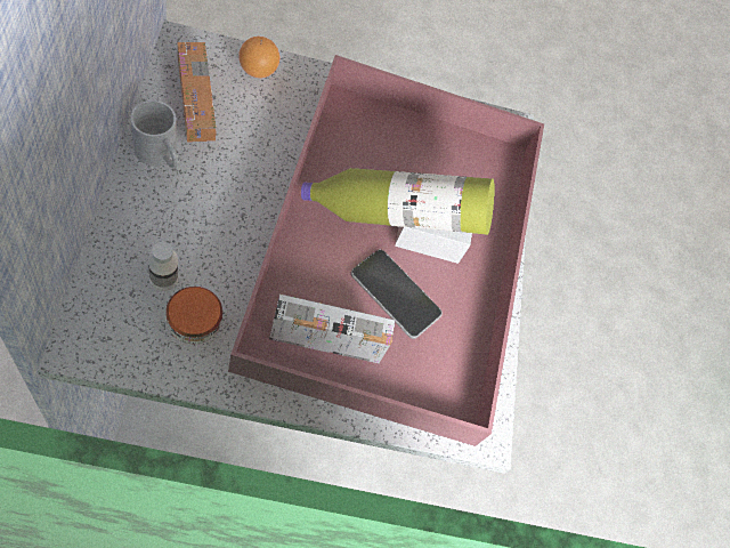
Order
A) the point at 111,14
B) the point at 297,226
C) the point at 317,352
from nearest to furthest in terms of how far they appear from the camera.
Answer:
the point at 111,14 < the point at 317,352 < the point at 297,226

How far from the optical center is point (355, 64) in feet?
4.794

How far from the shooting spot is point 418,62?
2.838 metres

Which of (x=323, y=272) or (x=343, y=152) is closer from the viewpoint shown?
(x=323, y=272)

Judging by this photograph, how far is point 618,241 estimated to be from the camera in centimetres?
267.0

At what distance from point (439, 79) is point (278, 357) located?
5.895 ft

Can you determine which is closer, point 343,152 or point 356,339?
point 356,339

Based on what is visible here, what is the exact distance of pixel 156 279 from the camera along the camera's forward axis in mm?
1243

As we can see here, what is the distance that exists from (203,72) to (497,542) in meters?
1.064

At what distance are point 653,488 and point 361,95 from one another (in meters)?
1.479

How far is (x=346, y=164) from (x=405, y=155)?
11.5 centimetres

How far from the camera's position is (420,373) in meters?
1.300

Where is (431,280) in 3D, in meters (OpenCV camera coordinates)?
(0.113, 0.011, 1.380)

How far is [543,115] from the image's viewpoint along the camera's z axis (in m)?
2.844

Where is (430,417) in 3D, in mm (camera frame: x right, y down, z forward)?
(97, 211, 1203)

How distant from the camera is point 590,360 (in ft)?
8.051

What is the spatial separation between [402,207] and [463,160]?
0.279 meters

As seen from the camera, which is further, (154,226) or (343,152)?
(343,152)

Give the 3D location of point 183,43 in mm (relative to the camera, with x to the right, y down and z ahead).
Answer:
(-324, -409, 1451)

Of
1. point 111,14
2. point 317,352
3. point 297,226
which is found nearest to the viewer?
point 111,14

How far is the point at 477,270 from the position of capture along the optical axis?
1.406m

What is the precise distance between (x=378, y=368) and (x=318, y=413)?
0.399ft

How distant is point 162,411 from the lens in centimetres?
213.4
